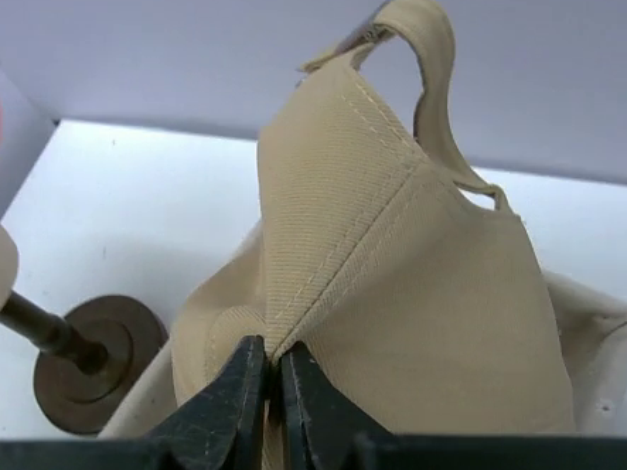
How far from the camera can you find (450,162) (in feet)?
0.578

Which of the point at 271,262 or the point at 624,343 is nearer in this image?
the point at 271,262

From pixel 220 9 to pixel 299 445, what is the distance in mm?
518

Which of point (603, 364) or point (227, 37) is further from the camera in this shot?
point (227, 37)

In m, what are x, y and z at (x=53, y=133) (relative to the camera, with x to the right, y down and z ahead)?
(-0.398, -0.155, 0.833)

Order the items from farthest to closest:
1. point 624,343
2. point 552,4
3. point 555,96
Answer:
point 555,96 → point 552,4 → point 624,343

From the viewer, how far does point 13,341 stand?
0.623 meters

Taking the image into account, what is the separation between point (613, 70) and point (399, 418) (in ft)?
1.326

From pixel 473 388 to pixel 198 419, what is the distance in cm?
10.8

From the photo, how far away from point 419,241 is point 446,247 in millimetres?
11

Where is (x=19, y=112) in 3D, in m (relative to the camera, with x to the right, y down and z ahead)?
(-0.424, -0.177, 0.783)

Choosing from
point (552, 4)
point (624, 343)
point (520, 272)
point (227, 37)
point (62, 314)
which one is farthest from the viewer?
point (62, 314)

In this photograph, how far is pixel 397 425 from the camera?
0.149 meters

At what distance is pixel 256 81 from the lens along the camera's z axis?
0.604 m

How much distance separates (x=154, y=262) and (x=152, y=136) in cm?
19.6

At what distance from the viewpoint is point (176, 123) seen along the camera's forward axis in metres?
0.728

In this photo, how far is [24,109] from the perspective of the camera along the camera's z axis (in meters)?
0.792

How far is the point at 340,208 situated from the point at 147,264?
526 millimetres

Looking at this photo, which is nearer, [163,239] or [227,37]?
[227,37]

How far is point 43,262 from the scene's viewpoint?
67.6cm

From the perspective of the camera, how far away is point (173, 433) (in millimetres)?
80

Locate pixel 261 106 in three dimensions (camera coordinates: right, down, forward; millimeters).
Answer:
(-60, -145, 642)

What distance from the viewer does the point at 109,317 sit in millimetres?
583
